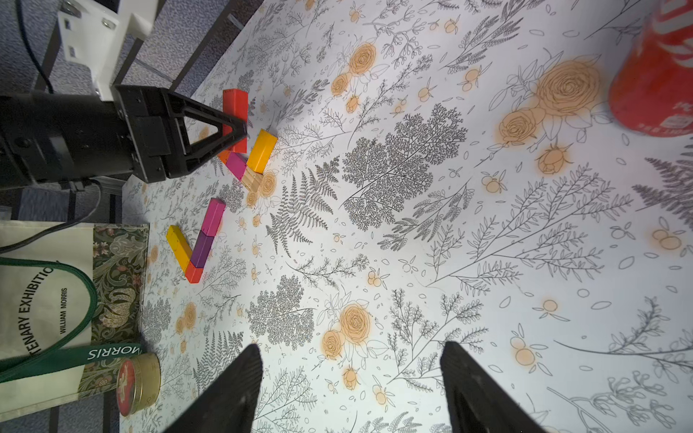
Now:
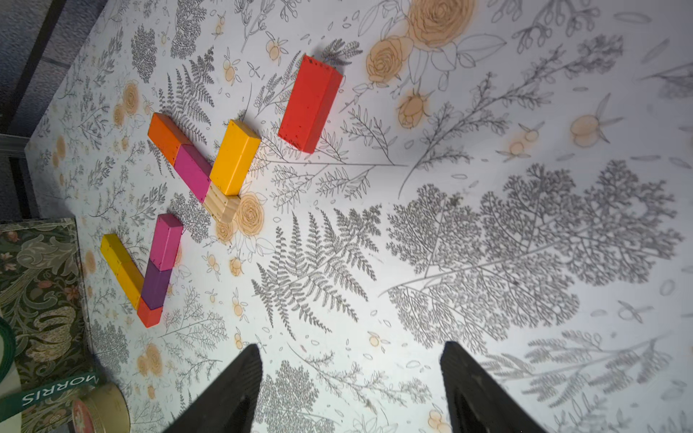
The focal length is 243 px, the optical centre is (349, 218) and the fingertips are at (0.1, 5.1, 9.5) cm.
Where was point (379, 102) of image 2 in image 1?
[337, 104]
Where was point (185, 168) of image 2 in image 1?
[232, 163]
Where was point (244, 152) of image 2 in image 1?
[267, 144]
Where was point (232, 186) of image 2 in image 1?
[259, 166]
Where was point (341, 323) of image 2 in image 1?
[318, 234]
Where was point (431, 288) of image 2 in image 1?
[365, 194]
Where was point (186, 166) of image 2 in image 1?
[232, 162]
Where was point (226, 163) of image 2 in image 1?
[256, 153]
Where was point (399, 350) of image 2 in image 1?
[350, 239]
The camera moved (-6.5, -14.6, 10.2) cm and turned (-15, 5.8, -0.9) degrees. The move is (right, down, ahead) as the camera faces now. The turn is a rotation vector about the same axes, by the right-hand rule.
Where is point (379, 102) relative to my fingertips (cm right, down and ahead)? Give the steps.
In image 1: (337, 104)
Lens distortion: small, but non-square pixels can throw off triangulation
Depth ≈ 17.5 cm
Right of the camera ≈ 2.2 cm
Down from the camera ≈ -7.8 cm
From the fingertips = (right, down, depth) - fingertips = (2.2, -7.8, 17.5) - (0.1, 5.1, 9.5) = (2.1, -12.9, 8.0) cm
Between the fingers? no
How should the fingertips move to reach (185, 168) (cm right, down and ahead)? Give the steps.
In image 1: (232, 163)
Lens distortion: small
Without the rotation = (232, 163) rotated by (15, -5.8, 0.9) degrees = (187, 82)
Parallax in y = 82 - 168 = -86 px
Pixels from centre = 82 - 218 = -136 px
Depth = (focal length * move down - pixels from centre * move ahead) / parallax = (243 * (-14.6) - (-136) * 10.2) / (-86) = (-3547.8 - (-1387.2)) / (-86) = -2160.6 / (-86) = 25.1 cm
Right of the camera ≈ -17.0 cm
Down from the camera ≈ -4.8 cm
From the fingertips = (right, down, depth) - fingertips = (-17.0, -4.8, 25.1) - (0.1, 5.1, 9.5) = (-17.1, -9.9, 15.6) cm
Between the fingers? no
